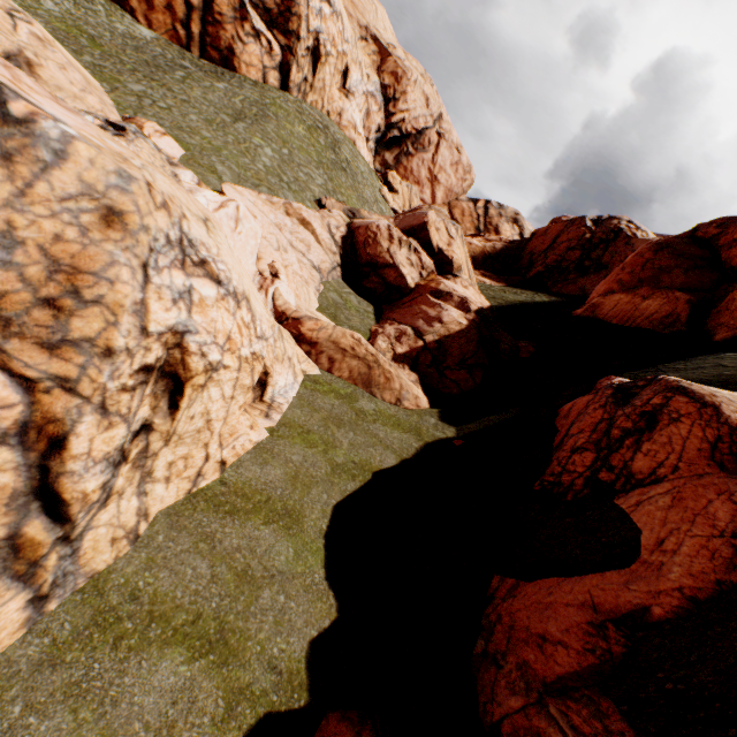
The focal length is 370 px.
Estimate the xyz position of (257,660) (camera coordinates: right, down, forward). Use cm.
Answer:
(-216, 568, 717)

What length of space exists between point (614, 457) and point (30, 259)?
13.6 meters

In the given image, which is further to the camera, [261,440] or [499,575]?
[261,440]

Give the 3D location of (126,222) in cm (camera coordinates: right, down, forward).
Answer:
(-423, -254, 643)

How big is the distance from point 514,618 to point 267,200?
22656 mm

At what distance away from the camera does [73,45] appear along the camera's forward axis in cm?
2378

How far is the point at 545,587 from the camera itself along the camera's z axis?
341 inches

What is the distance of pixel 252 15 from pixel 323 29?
8061mm

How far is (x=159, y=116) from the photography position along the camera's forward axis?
884 inches

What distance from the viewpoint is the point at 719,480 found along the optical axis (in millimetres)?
8320

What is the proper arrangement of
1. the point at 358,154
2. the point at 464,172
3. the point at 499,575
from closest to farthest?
1. the point at 499,575
2. the point at 358,154
3. the point at 464,172

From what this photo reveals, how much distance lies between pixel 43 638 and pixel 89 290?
232 inches

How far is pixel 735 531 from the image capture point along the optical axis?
7.32 metres

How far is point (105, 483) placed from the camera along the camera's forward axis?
6609 mm

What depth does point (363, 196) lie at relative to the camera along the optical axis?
39.5m

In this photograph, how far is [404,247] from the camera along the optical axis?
2528 centimetres

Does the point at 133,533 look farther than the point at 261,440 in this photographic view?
No

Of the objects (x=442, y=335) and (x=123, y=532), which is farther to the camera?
(x=442, y=335)

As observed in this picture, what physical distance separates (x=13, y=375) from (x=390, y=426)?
37.3ft

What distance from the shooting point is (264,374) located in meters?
12.0

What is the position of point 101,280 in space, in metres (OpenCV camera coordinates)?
(-4.42, -1.46, 6.11)

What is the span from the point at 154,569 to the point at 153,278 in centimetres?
592

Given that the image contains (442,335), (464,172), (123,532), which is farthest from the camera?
(464,172)
